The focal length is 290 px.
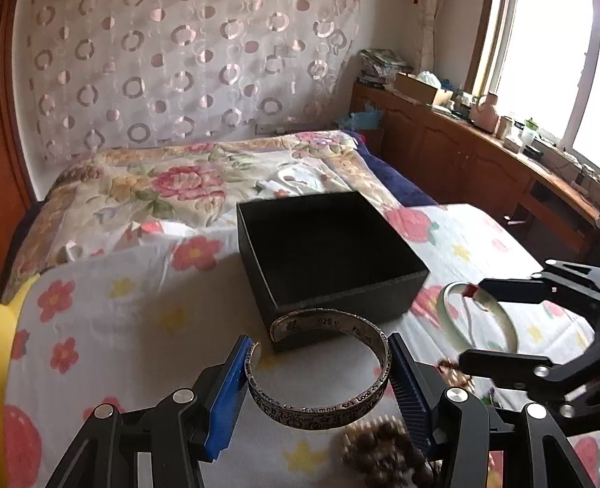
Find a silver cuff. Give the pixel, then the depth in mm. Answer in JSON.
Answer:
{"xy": [321, 370], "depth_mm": 198}

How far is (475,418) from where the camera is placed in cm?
5.7

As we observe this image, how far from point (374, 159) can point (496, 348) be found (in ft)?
3.655

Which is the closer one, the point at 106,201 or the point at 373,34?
the point at 106,201

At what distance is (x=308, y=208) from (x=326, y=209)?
0.020 metres

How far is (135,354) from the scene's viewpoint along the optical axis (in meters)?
0.188

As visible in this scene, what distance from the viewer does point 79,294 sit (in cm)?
22.2

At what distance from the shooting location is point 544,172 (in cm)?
96.3

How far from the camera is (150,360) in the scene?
0.613 ft

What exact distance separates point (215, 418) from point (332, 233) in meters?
0.245

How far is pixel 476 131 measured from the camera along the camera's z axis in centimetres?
125.3

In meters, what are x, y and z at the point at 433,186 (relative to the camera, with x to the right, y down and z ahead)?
(0.783, -0.355, 1.550)

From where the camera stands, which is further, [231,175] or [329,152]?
[329,152]

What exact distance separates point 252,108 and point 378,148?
36.28 inches

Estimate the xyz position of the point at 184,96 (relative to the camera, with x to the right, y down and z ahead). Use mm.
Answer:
(-766, -973, 1594)

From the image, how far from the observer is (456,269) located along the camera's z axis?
0.301 metres

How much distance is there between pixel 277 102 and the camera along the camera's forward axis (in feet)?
6.129

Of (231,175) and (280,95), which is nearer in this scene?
(231,175)
